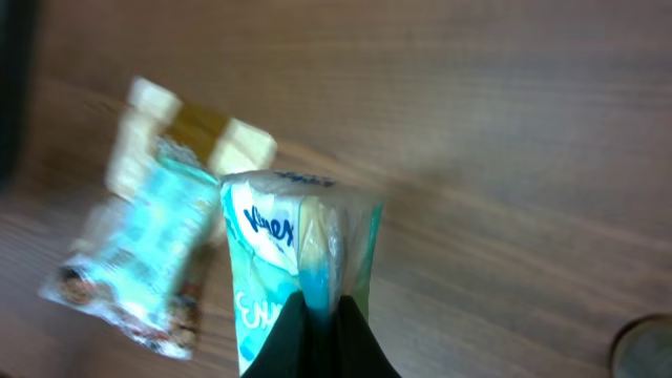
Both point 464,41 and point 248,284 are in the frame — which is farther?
point 464,41

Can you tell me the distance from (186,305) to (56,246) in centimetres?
20.3

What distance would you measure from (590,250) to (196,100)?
0.34 meters

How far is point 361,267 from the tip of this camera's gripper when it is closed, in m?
0.02

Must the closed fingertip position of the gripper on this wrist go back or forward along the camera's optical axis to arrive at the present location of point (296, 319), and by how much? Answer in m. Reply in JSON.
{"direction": "back", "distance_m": 0.019}

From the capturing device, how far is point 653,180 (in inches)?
8.28

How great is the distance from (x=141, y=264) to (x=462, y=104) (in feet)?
0.92

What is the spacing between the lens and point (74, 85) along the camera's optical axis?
14.64 inches

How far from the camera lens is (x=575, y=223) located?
22.3 centimetres

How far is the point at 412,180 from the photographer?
10.12 inches

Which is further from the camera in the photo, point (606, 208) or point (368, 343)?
point (606, 208)

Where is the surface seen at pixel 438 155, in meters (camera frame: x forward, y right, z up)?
(0.251, 0.078, 0.023)

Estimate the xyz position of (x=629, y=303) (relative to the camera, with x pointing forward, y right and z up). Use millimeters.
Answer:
(214, 189, -74)

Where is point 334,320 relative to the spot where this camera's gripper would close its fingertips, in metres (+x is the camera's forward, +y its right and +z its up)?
(-0.014, 0.001, 0.003)

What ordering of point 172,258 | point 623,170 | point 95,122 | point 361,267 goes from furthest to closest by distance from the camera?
point 95,122 → point 172,258 → point 623,170 → point 361,267

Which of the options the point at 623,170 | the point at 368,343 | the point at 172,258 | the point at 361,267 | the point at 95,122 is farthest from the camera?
the point at 95,122

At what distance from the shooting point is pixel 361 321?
0.07 meters

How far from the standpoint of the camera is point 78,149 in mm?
370

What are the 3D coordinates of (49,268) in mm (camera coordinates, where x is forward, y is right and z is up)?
(386, -324, -93)

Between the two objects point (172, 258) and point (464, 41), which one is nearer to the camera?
point (464, 41)

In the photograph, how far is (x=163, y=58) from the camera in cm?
33.3

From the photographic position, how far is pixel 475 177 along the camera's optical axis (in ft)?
0.80

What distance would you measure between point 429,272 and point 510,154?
0.334ft

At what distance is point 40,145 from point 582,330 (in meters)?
0.55

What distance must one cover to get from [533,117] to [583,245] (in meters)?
0.09

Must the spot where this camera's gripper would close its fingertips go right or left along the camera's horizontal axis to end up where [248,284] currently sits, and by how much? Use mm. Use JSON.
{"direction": "left", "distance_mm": 27}

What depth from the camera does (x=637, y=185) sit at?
0.698ft
